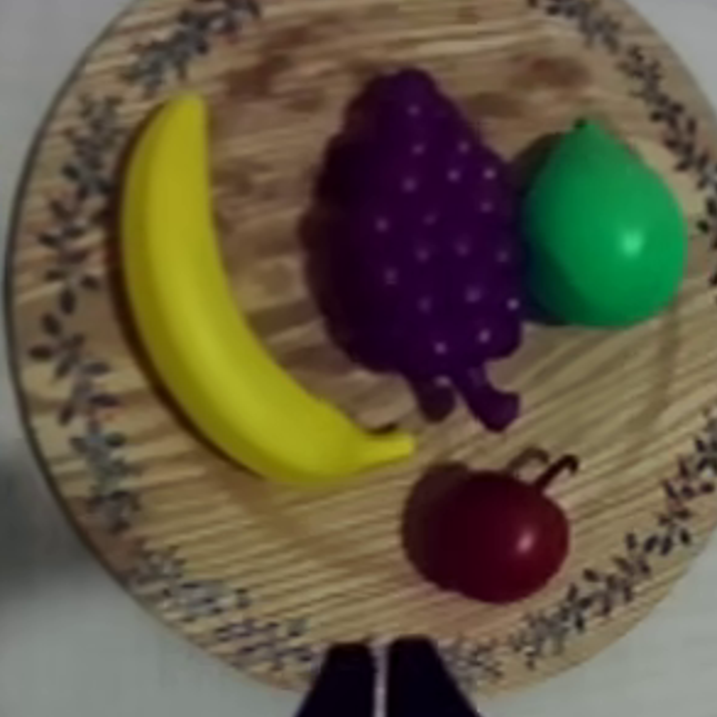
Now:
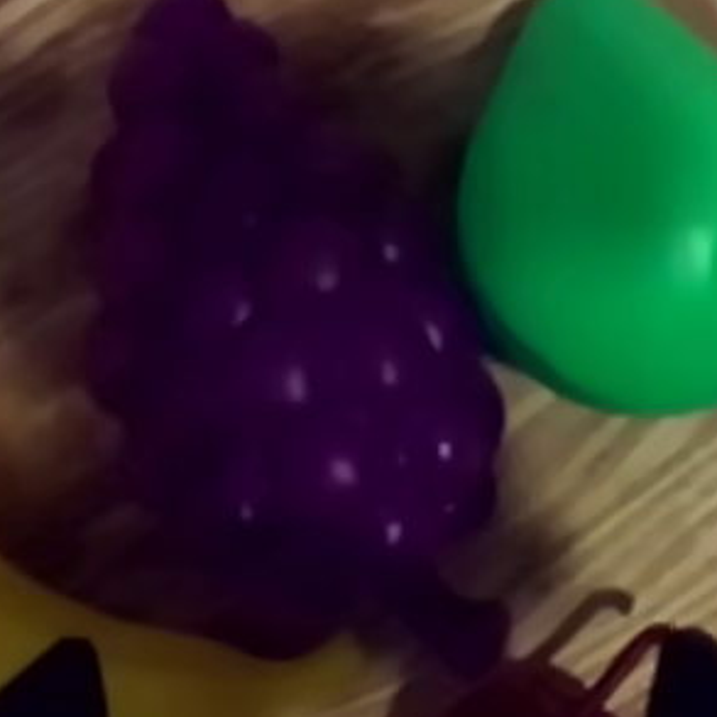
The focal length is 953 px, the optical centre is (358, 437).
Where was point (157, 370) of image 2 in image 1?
[395, 227]
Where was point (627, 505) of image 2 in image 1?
[555, 400]
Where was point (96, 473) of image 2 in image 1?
[285, 304]
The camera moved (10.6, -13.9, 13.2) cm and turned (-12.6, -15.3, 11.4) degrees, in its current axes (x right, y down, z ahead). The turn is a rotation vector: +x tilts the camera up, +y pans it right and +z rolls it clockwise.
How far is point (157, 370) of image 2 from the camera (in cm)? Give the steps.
Same point in image 1: (395, 227)
Lens distortion: small
With the camera's turn undone = (395, 227) rotated by (12.6, 15.3, -11.4) degrees = (600, -54)
Shift in x = 600 − 157 = 443 px
Pixels from centre = 600 − 358 = 242 px
Depth = (focal length × move right − pixels from centre × move ahead) ÷ shift = (953 × 10.6 − 242 × 13.2) ÷ 443 = (10101.8 − 3194.4) ÷ 443 = 6907.4 ÷ 443 = 15.6 cm
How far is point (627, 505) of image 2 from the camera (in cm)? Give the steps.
Same point in image 1: (555, 400)
Lens distortion: too large to triangulate
Depth ≈ 21.2 cm
